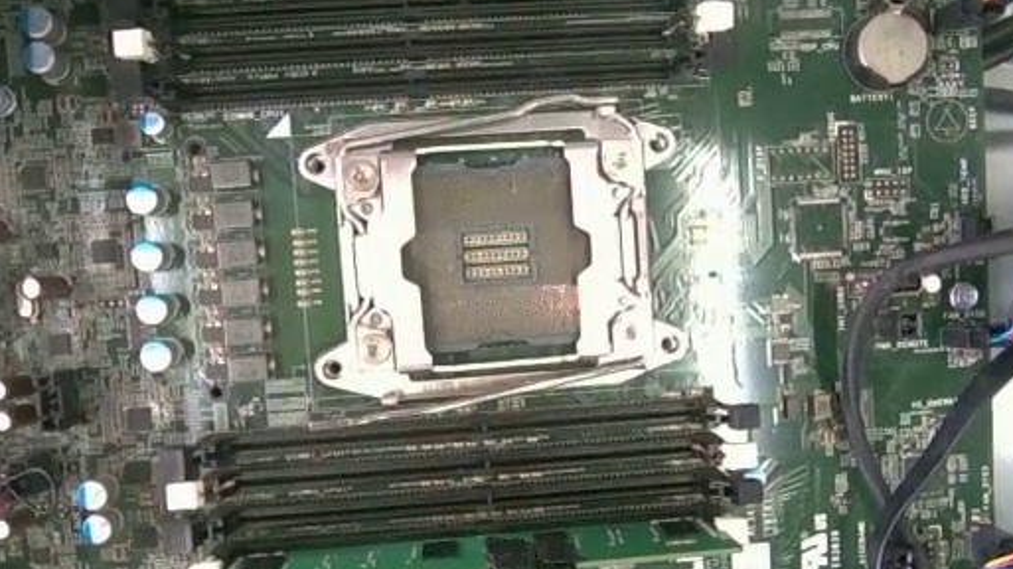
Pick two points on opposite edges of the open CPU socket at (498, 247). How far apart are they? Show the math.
Physical size ≈ 8.5 cm
Edges: (339, 260), (647, 236)
Size in pixels = √((647 − 339)² + (260 − 236)²) = 309 px
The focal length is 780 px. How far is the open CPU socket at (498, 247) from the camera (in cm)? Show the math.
Depth = focal length × physical size ÷ size in pixels = 780 × 8.5 ÷ 309 = 21.5 cm
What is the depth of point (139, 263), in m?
0.206
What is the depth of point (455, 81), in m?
0.212
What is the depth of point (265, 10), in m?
0.208
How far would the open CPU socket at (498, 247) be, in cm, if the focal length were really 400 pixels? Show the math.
Depth = focal length × physical size ÷ size in pixels = 400 × 8.5 ÷ 309 = 11.0 cm
